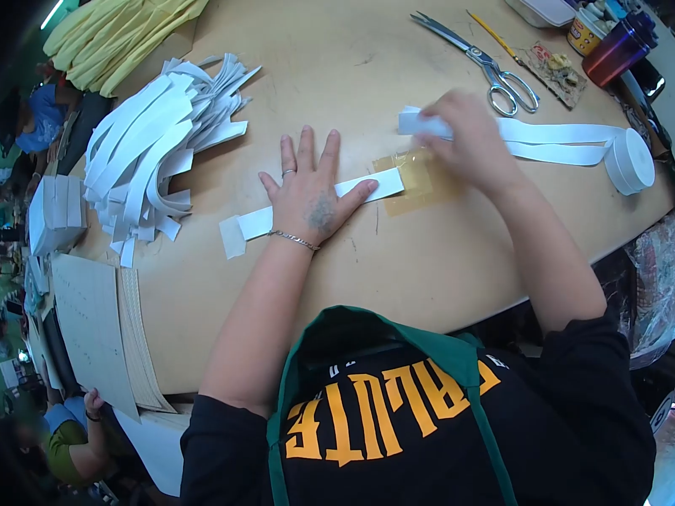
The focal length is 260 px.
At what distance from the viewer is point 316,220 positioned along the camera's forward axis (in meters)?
0.270

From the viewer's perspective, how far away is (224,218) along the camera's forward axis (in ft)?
1.077

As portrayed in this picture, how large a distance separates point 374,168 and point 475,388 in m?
0.256

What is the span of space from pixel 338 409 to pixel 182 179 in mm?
373

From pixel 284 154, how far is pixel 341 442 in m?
0.308

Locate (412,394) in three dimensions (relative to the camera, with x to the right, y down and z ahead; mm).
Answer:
(64, 126, 200)

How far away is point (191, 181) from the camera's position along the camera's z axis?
0.338 m

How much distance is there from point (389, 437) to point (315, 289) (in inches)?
7.34

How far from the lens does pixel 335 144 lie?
11.68 inches

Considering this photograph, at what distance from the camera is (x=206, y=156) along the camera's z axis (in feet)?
1.084

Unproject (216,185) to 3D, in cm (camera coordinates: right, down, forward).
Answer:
(-17.1, -9.5, 32.9)

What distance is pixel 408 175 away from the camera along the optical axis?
0.953ft

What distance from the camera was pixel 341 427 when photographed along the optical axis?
16.5 centimetres

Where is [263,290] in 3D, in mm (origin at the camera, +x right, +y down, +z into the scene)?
(-72, 36, 242)

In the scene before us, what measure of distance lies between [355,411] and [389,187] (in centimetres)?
23.5

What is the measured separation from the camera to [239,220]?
12.41 inches

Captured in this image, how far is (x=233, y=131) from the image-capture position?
1.021 feet

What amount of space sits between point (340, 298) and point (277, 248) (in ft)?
0.319
